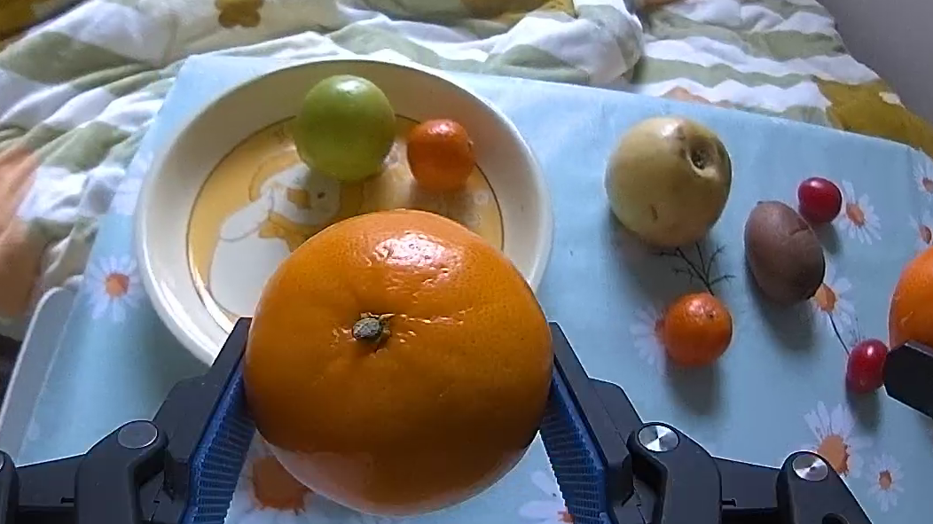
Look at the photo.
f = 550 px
* **the cream plate z distance from camera:** 28.3 cm
* **required jaw opening for the green fruit located at (341, 130):** 4.8 cm
* **the green fruit located at (341, 130) camera distance:** 26.2 cm
